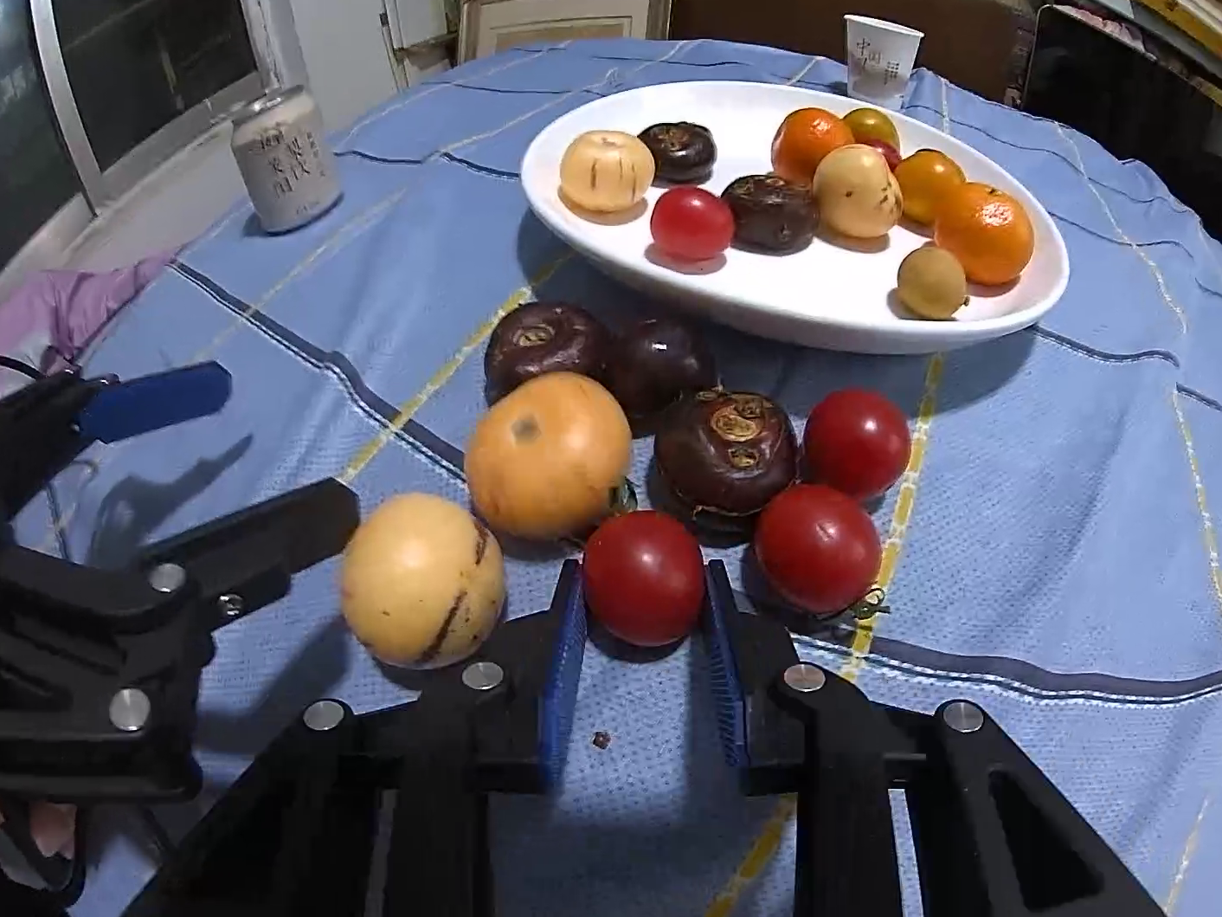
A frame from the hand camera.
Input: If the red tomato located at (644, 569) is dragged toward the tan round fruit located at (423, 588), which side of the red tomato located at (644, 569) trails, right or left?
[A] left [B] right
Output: B
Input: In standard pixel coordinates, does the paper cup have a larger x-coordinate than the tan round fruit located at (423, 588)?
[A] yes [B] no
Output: A
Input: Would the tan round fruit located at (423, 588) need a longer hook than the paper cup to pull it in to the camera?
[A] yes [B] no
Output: B
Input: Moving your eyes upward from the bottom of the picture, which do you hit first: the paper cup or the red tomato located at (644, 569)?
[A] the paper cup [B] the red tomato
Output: B
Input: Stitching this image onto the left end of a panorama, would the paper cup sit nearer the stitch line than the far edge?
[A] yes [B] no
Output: A
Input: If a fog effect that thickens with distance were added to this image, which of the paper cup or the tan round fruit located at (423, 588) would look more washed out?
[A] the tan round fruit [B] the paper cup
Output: B
